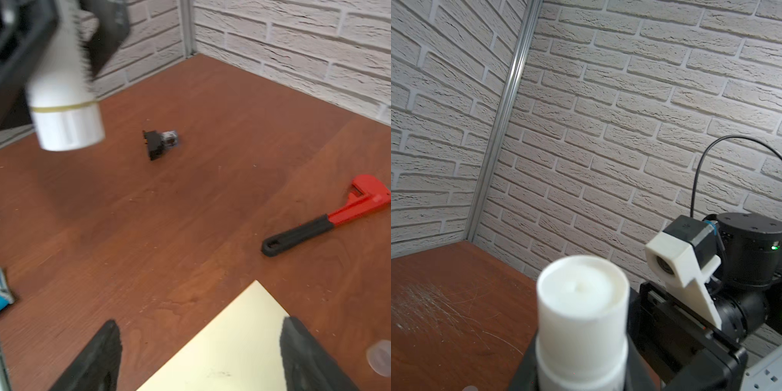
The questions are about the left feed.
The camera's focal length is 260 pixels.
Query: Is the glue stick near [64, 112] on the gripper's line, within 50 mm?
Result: No
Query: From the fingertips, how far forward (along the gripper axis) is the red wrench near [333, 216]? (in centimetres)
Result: 25.5 cm more.
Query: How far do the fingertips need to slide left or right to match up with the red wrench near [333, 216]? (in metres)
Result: About 0.200 m right.
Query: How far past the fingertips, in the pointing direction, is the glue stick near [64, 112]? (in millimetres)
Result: 38 mm more.
